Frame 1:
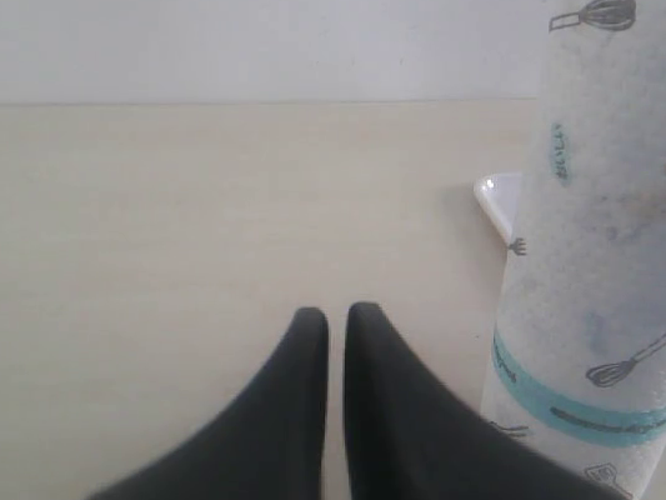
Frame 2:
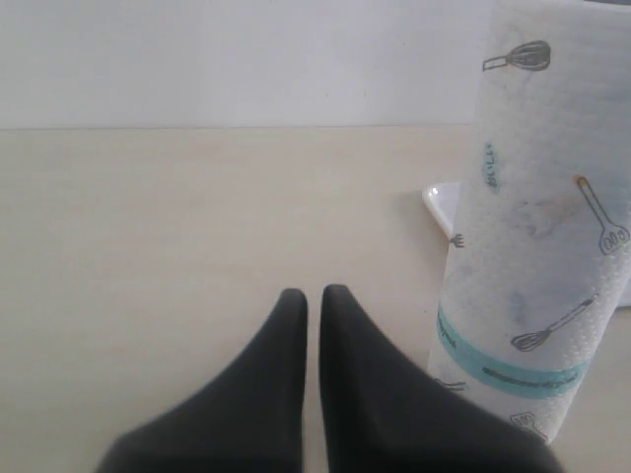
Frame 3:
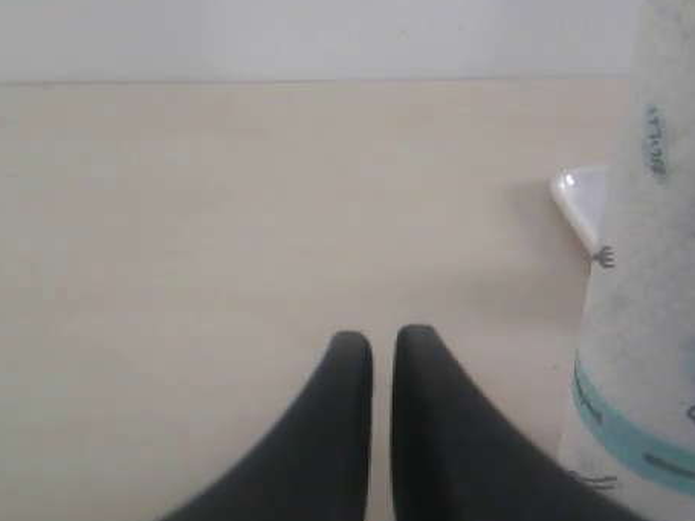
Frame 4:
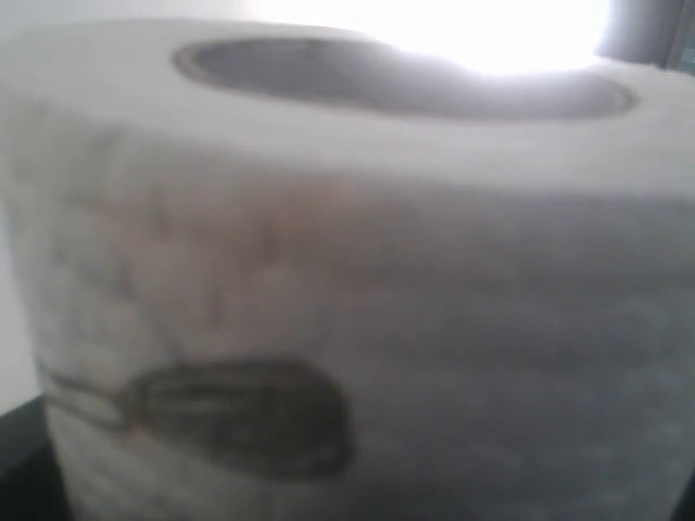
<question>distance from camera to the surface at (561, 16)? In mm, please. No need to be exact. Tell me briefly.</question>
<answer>1684 mm, roughly.</answer>
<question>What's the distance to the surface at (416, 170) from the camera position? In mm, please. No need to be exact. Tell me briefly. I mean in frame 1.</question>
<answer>The depth is 543 mm.</answer>
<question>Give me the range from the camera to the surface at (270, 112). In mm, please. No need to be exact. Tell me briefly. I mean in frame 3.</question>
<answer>610 mm or so.</answer>
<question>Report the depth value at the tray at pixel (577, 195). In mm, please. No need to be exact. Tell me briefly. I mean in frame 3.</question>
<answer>The tray at pixel (577, 195) sits about 491 mm away.</answer>
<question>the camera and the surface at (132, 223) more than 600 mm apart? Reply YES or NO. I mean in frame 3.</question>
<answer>NO</answer>
